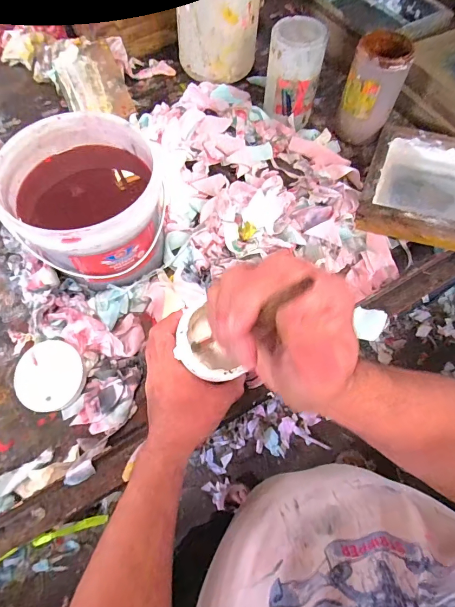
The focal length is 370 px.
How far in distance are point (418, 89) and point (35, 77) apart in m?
0.802

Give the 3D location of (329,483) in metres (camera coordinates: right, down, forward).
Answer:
(0.110, 0.194, 0.405)

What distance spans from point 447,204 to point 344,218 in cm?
18.8

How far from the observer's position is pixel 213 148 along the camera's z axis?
0.677 metres

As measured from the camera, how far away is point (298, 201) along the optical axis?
640 millimetres

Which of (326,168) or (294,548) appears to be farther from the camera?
(326,168)

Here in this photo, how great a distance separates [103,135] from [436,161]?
0.596 meters

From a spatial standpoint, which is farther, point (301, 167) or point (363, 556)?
point (301, 167)

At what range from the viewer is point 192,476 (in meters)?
1.325

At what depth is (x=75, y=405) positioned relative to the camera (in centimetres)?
51.0

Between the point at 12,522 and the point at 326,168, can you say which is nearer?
the point at 12,522

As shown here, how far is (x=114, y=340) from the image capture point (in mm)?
518

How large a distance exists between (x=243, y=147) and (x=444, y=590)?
656mm

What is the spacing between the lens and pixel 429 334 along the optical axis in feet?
5.041

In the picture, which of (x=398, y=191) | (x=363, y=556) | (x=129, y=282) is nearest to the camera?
(x=363, y=556)

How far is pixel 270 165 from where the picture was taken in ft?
2.283

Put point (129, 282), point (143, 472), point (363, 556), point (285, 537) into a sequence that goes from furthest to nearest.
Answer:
point (129, 282) → point (143, 472) → point (285, 537) → point (363, 556)

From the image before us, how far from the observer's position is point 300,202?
0.635 m

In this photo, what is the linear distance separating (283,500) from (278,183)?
19.48 inches

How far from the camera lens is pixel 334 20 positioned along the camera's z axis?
2.610 ft

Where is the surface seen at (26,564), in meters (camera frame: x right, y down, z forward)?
(-0.631, 0.817, 1.173)

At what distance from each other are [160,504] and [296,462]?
1.087m

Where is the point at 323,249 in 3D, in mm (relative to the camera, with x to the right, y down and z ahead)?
(155, -88, 604)
